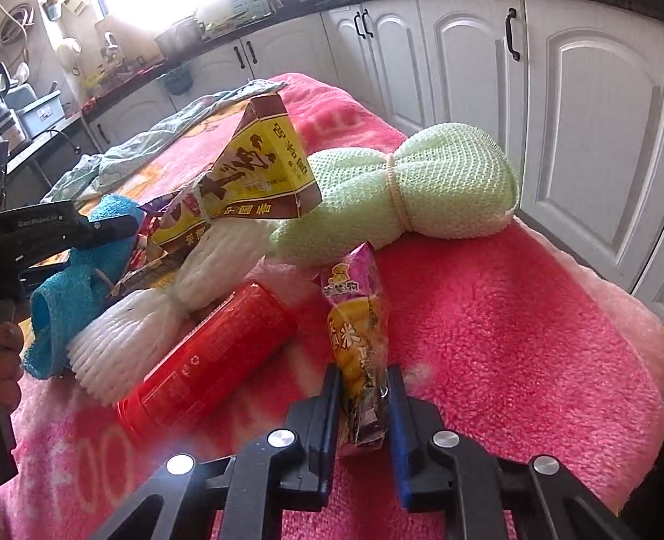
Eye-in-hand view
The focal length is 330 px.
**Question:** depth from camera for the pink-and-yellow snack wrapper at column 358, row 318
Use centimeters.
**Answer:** 11.9

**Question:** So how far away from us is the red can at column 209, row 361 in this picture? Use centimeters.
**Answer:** 12.3

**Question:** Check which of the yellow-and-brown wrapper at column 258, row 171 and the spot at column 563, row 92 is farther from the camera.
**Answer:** spot at column 563, row 92

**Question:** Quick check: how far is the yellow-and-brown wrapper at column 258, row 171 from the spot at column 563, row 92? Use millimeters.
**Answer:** 675

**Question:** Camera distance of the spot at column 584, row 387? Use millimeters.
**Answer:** 90

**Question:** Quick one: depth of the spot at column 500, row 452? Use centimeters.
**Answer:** 8.6

